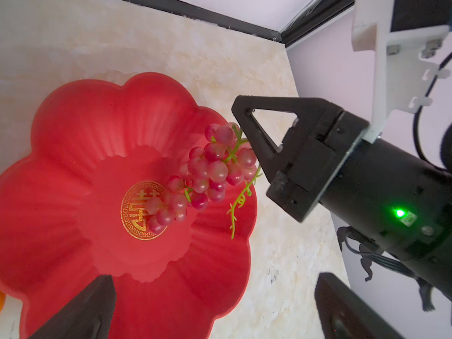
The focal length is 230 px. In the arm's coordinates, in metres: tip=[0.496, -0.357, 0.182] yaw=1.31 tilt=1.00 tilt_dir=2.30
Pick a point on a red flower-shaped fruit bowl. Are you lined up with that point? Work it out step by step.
Red flower-shaped fruit bowl: at (60, 231)
Spot straight below the gripper: (100, 262)
Offset right in the image ~ -0.038 m
Offset up in the image ~ 0.025 m
Image right, in the arm's axes = (cos(yaw), sin(yaw)) = (cos(1.31), sin(1.31)) = (0.258, 0.966)
Image up, in the arm's axes = (-sin(yaw), cos(yaw)) = (-0.966, 0.258)
Move = offset right * image right + offset up * image up = -0.038 * (0.258, 0.966) + 0.025 * (-0.966, 0.258) = (-0.034, -0.030) m
New position = tip + move = (0.496, -0.357) + (-0.034, -0.030) = (0.462, -0.387) m
Distance to move = sqrt((-0.034)**2 + (-0.030)**2) = 0.045 m
Lined up (within 0.02 m)? 0.045 >= 0.02, so no
